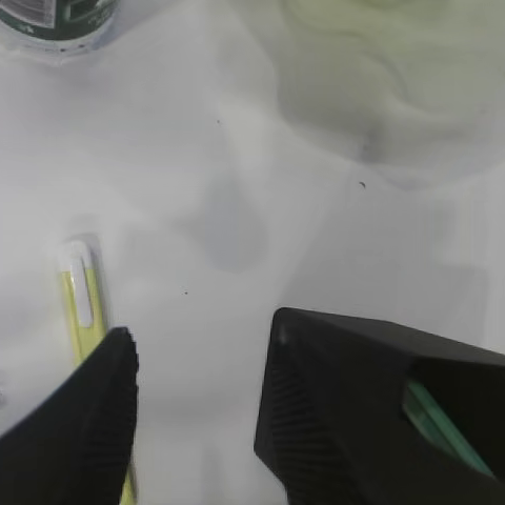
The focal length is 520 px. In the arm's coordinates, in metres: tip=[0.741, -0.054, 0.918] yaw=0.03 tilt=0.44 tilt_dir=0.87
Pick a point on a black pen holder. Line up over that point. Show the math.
Black pen holder: pixel (374, 411)
Spot straight below the gripper: (116, 262)
Offset right in the picture ≈ 0.013 m
Offset up in the picture ≈ 0.002 m
Picture right, in the arm's axes = (cos(yaw), sin(yaw)) = (cos(0.03), sin(0.03)) = (1.000, 0.030)
Picture up, in the arm's axes = (-sin(yaw), cos(yaw)) = (-0.030, 1.000)
Move = offset right × picture right + offset up × picture up = 0.013 × (1.000, 0.030) + 0.002 × (-0.030, 1.000) = (0.013, 0.002) m
Target = tip + move = (0.741, -0.054) + (0.013, 0.002) = (0.754, -0.052) m
Distance to move = √(0.013² + 0.002²) = 0.013 m
Lined up to begin with (within 0.02 m)? 0.013 < 0.02, so yes
